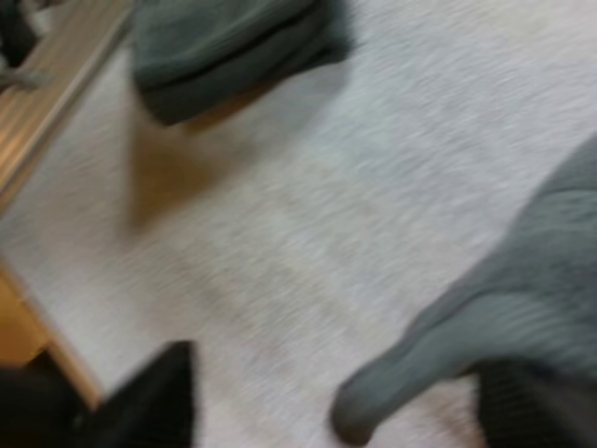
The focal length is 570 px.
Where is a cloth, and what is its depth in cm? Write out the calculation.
Location: (201, 51)
Endpoints: (133, 62), (332, 62)
Apparent span = 332 − 133 = 199 px
Actual span ≈ 13.2 cm
Distance from the camera = focal length × actual span / apparent span = 570 × 13.2 / 199 = 37.8 cm
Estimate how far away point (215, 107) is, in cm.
42.4
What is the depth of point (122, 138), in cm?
46.3
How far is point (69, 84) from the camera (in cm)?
50.6
